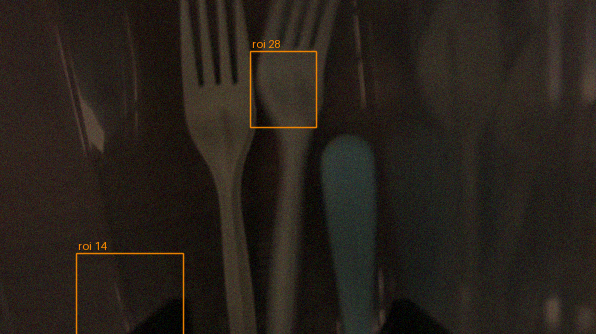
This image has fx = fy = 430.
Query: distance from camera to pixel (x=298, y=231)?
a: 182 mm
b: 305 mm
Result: a: 182 mm
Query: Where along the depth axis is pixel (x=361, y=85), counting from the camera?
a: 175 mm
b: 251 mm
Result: a: 175 mm
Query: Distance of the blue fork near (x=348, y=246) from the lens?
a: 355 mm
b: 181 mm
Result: b: 181 mm
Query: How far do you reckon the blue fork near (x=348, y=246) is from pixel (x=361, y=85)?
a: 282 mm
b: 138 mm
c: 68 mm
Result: c: 68 mm
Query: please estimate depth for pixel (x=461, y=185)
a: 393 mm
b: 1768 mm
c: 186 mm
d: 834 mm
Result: c: 186 mm
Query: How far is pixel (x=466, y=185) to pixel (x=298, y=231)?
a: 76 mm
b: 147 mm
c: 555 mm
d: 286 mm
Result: a: 76 mm
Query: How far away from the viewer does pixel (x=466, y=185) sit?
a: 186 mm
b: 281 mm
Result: a: 186 mm
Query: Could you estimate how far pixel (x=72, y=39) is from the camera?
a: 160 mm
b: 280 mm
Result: a: 160 mm
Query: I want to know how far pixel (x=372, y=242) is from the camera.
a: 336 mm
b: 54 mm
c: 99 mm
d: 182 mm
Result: d: 182 mm
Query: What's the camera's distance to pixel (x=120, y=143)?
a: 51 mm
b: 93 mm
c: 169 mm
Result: c: 169 mm
